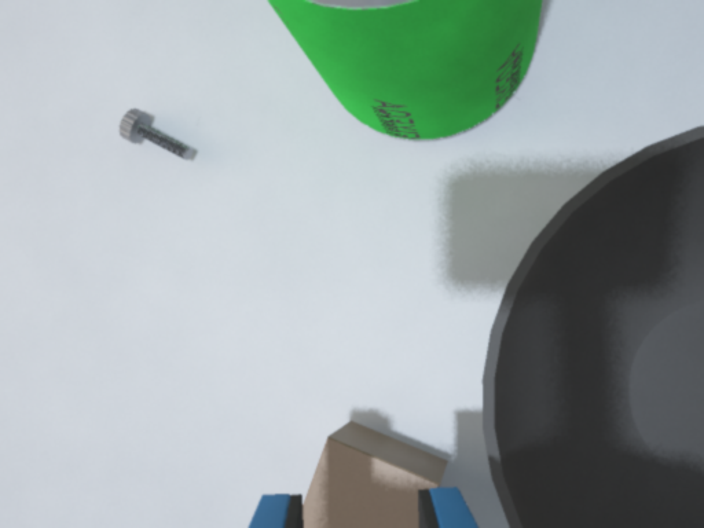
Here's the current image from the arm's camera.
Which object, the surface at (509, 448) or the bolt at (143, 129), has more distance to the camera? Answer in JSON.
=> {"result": "bolt at (143, 129)"}
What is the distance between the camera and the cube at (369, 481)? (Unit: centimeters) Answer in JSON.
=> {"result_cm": 19.9}
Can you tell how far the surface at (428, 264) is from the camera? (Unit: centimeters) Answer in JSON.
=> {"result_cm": 23.6}
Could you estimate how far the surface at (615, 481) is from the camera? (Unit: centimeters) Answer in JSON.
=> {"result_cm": 21.1}
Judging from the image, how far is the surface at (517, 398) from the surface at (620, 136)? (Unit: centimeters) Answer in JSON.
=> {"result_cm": 9.3}
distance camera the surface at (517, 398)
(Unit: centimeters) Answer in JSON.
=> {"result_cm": 19.8}
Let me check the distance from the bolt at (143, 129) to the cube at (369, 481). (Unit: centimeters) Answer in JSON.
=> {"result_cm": 14.6}
